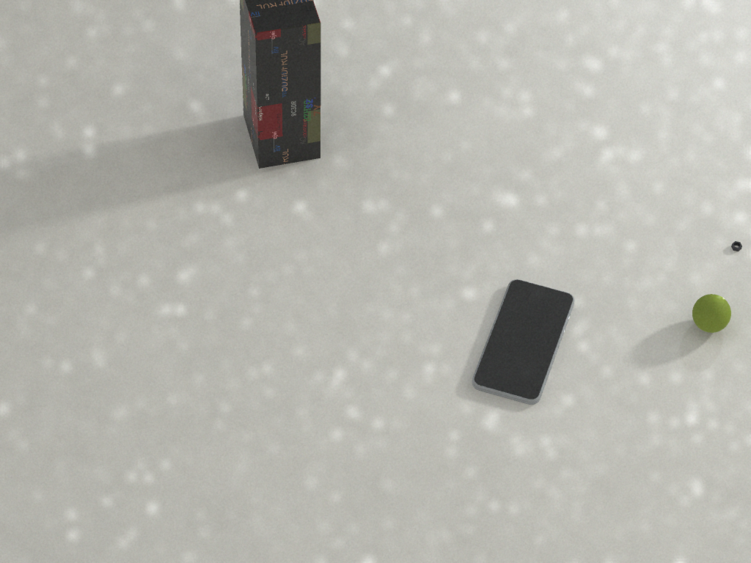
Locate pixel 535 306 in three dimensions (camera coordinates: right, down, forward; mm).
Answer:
(165, 26, 2376)

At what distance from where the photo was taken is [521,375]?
2.320 meters

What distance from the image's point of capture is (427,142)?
2528 mm

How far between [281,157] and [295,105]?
8.0 centimetres

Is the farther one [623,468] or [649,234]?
[649,234]

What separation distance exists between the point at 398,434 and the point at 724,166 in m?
0.510

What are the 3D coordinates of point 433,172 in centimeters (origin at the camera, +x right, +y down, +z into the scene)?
(6.4, -11.9, 250.0)

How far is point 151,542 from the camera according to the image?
7.206 ft

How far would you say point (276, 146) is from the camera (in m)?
2.477

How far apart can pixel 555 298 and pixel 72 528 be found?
555mm

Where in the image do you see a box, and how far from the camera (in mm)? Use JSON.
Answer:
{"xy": [281, 79], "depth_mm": 2398}

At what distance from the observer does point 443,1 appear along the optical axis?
8.748 ft

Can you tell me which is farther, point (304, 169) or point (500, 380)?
point (304, 169)

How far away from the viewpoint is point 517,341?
92.42 inches

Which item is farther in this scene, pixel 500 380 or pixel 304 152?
pixel 304 152

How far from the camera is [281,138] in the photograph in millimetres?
2469

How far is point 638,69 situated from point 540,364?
0.446 m

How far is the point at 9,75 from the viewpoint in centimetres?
257.8
